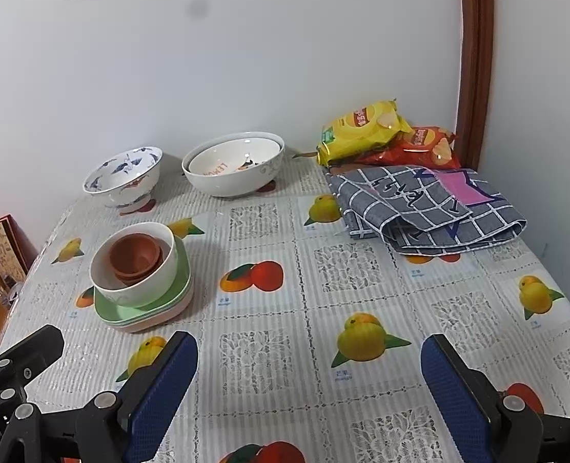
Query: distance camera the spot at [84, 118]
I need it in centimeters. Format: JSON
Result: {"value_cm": 58.8}
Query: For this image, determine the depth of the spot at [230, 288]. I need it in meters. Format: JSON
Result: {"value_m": 0.397}
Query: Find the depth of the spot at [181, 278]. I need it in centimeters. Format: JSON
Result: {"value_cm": 36.9}
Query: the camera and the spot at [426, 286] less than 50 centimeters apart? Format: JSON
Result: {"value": true}
